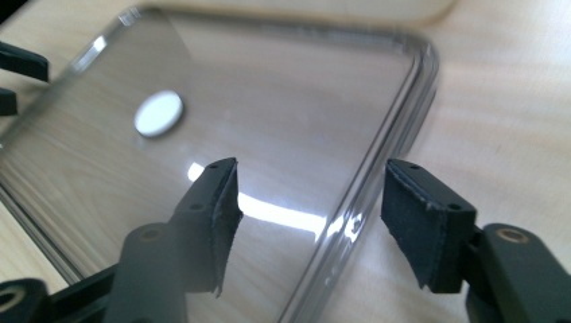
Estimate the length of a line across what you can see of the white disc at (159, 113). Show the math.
Physical span ~ 3.8 cm
Edge pixels: (140, 133), (179, 94)
Apparent span = sqrt((179 - 140)**2 + (133 - 94)**2) = 55 px
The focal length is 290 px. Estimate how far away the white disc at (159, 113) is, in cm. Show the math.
Depth = focal length * physical span / apparent span = 290 * 3.8 / 55 = 20.0 cm
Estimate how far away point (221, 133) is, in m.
0.176
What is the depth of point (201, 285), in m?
0.073
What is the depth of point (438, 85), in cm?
14.5
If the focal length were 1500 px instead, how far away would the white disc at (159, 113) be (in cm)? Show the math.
Depth = focal length * physical span / apparent span = 1500 * 3.8 / 55 = 103.6 cm
